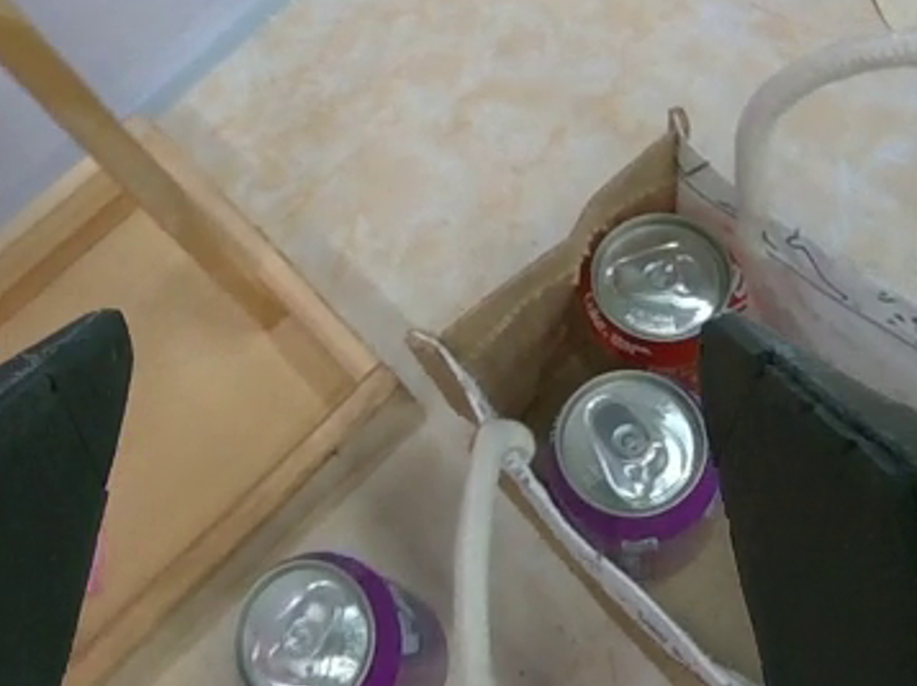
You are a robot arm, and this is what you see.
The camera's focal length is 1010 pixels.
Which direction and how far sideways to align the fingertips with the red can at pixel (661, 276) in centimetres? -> right: 9.6 centimetres
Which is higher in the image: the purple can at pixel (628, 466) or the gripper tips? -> the gripper tips
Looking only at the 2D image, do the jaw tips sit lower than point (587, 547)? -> no
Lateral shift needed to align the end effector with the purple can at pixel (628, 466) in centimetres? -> right: 7.7 centimetres
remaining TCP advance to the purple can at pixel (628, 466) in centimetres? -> 8.2 centimetres
